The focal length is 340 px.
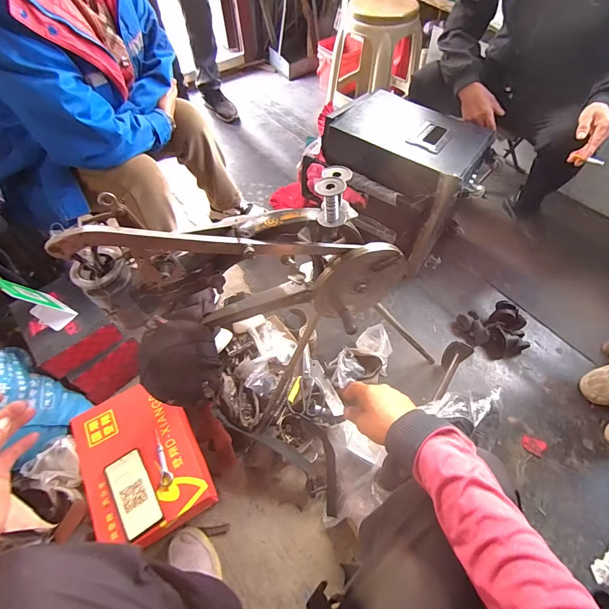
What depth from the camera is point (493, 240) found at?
120.3cm

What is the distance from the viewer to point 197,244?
41.0 centimetres

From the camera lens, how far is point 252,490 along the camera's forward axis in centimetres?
78.0

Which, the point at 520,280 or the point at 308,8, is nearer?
the point at 520,280

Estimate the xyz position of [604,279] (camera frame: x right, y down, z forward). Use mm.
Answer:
(984, -83, 1122)

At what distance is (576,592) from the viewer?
0.278 m

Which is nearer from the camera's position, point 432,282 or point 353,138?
point 353,138

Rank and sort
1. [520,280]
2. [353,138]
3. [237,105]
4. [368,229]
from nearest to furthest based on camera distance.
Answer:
[353,138] < [368,229] < [520,280] < [237,105]

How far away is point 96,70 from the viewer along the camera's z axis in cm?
65.6

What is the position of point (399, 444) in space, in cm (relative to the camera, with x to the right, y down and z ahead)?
(11.3, 16.7, 40.9)

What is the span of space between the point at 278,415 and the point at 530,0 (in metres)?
1.186

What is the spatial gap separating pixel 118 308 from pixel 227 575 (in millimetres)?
602

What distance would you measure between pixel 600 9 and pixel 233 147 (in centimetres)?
126.8

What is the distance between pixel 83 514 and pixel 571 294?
144.9 cm

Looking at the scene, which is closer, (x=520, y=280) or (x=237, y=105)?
(x=520, y=280)

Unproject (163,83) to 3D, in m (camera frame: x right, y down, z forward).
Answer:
(-0.332, -0.520, 0.805)

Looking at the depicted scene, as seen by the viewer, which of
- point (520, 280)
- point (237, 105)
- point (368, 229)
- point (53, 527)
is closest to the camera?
point (53, 527)

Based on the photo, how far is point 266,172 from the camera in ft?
4.554

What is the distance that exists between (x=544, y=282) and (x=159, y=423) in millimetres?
1243

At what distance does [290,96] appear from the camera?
65.36 inches

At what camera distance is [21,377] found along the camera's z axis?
747 mm

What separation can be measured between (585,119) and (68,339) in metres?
1.290

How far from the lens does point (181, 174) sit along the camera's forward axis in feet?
4.747
